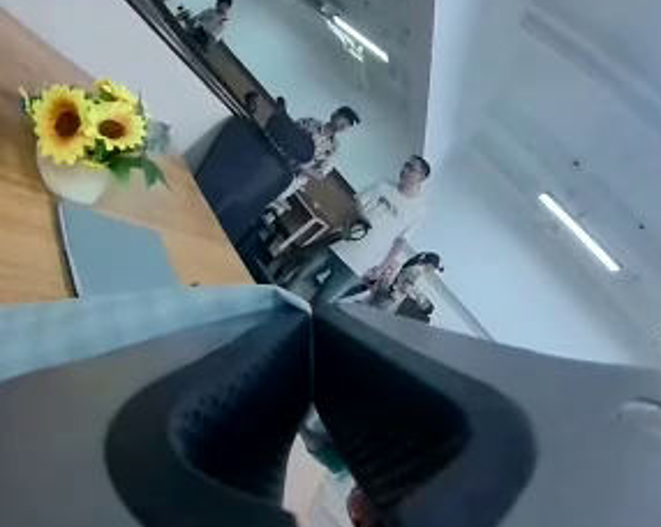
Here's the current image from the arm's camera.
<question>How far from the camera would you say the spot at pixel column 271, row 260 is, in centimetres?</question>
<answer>About 215.3 centimetres.</answer>
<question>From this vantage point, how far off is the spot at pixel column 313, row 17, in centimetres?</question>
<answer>About 441.2 centimetres.</answer>
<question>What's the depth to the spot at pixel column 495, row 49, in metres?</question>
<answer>About 2.524 metres.</answer>
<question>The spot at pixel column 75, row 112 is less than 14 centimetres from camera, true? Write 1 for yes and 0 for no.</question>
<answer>0</answer>
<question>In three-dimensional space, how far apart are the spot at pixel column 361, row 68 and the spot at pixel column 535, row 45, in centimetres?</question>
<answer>About 270.7 centimetres.</answer>
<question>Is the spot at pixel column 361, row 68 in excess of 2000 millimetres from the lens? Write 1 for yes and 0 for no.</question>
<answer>1</answer>
